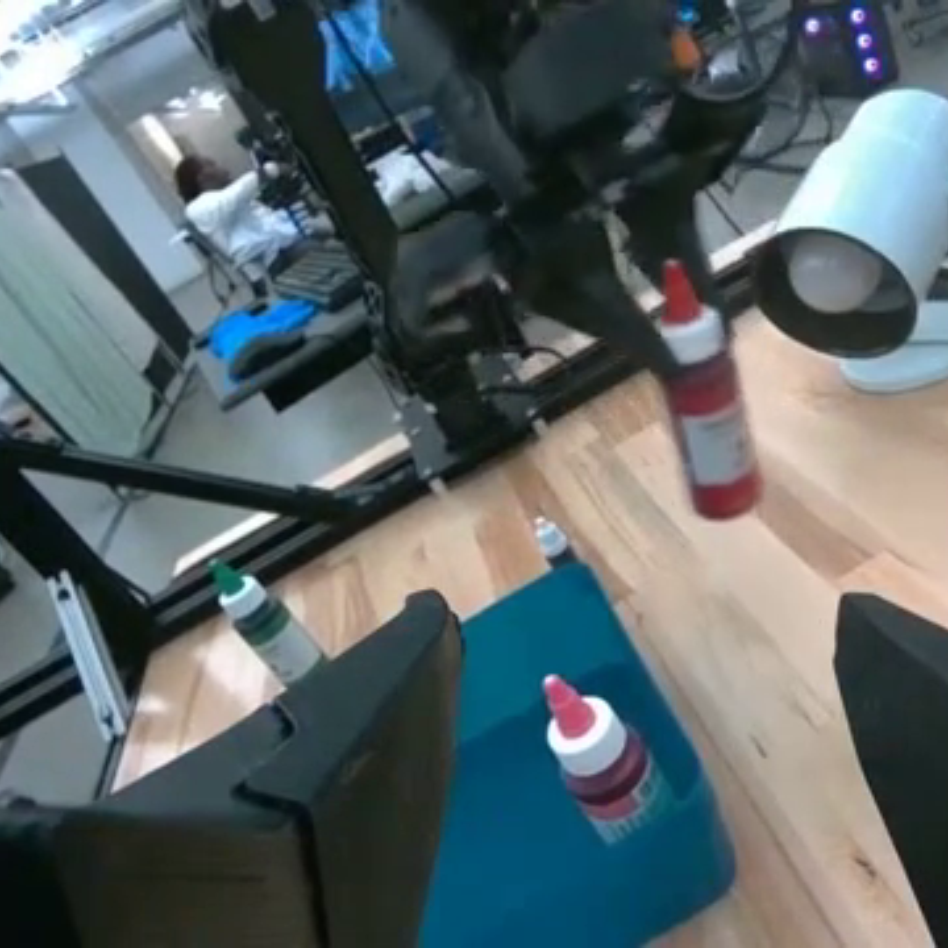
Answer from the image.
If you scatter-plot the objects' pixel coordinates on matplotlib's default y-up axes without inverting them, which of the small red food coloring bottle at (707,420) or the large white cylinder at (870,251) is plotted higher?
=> The small red food coloring bottle.
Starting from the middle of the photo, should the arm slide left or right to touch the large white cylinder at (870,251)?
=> Right.
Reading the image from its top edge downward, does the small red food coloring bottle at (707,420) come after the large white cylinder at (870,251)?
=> Yes.
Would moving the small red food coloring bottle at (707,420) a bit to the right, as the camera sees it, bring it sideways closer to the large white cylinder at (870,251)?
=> Yes.
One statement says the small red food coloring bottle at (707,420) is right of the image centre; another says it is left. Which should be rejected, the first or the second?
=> The second.
